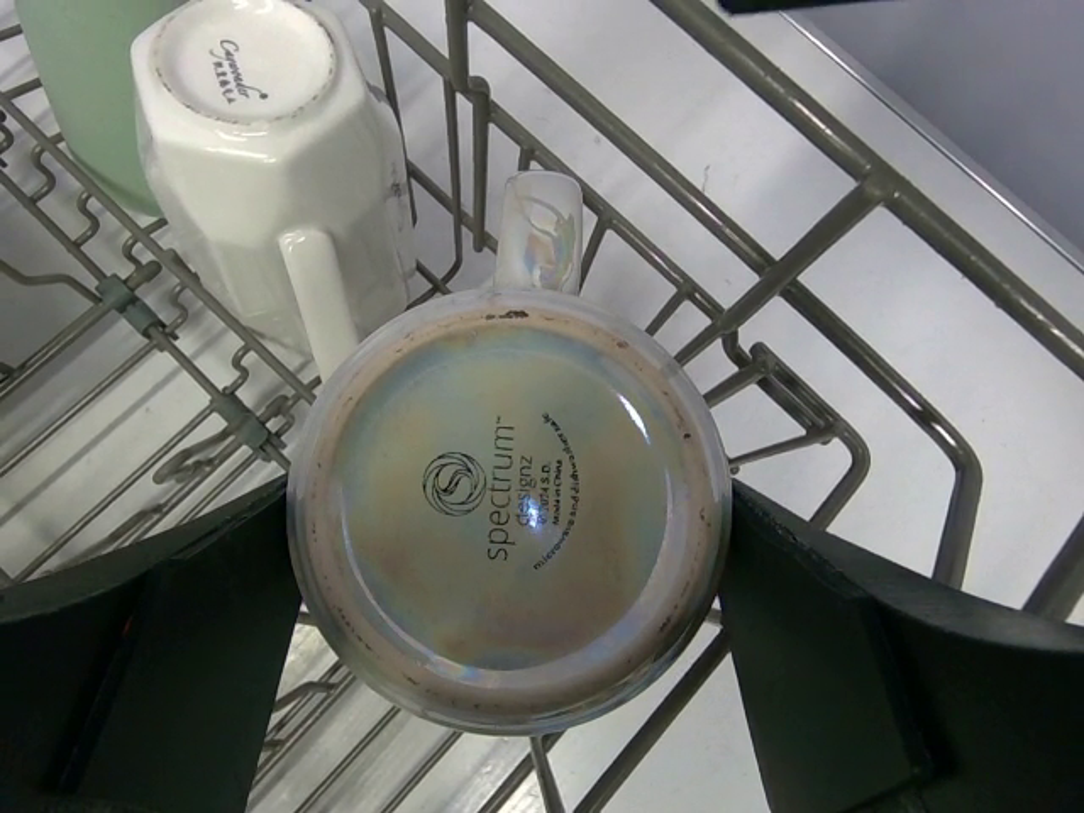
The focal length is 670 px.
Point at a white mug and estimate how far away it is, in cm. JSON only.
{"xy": [268, 143], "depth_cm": 17.5}
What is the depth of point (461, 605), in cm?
11.8
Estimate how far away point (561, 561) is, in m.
0.120
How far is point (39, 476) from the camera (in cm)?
29.9
